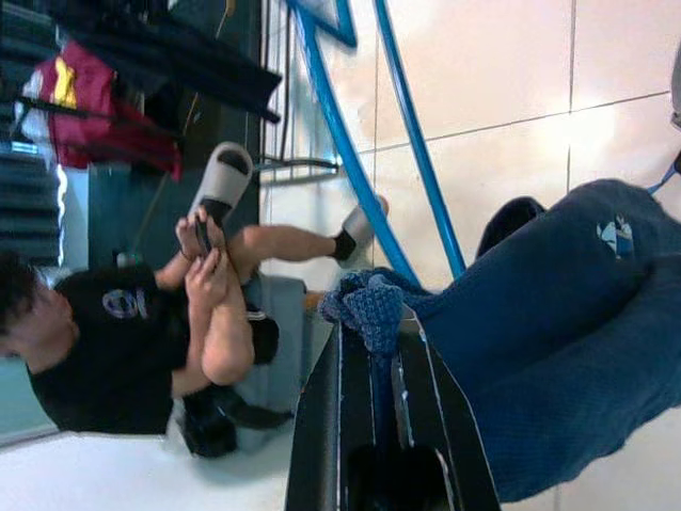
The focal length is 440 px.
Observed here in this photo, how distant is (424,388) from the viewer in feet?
0.253

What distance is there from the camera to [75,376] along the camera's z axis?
90.2 cm

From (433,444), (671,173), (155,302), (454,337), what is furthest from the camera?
(155,302)

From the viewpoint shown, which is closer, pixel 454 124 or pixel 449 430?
pixel 449 430

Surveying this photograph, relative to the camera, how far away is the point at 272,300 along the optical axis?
115.0 centimetres

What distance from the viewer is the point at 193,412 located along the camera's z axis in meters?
1.063

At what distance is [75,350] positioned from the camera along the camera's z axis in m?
0.911

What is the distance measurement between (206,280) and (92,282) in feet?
1.013

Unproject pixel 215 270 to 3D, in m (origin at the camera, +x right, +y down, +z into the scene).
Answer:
(-0.262, 0.029, 0.896)

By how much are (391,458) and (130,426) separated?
1051 millimetres

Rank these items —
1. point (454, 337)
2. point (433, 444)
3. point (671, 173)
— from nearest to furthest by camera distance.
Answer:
1. point (433, 444)
2. point (454, 337)
3. point (671, 173)

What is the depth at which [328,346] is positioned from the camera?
0.278ft

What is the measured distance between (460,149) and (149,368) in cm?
89.1

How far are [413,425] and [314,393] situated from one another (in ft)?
0.058

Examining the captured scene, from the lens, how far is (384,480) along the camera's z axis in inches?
2.64

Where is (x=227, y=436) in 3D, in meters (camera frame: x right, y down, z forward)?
(-0.290, 0.462, 1.105)

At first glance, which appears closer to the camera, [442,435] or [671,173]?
[442,435]

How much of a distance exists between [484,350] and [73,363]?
1009 mm

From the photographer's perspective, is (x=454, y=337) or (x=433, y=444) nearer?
(x=433, y=444)

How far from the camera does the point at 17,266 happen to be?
820mm

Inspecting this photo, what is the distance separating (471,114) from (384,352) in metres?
1.068

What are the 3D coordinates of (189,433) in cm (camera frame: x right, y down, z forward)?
(-37.8, 44.3, 107.5)

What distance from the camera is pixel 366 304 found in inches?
3.48
